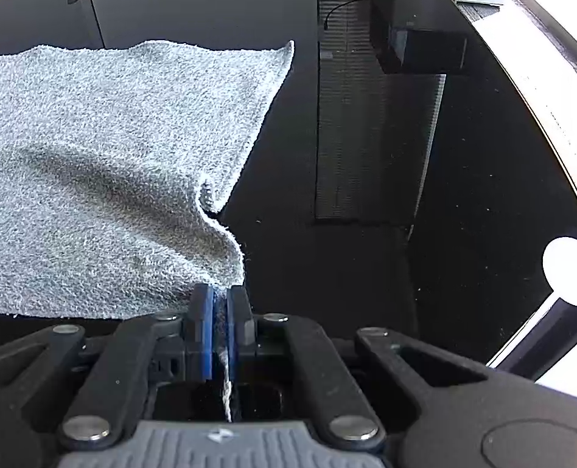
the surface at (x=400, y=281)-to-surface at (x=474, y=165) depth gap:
5cm.
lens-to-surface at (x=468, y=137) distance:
25cm.
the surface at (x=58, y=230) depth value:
20cm.
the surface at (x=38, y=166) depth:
22cm.
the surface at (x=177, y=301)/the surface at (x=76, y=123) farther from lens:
The surface at (x=76, y=123).
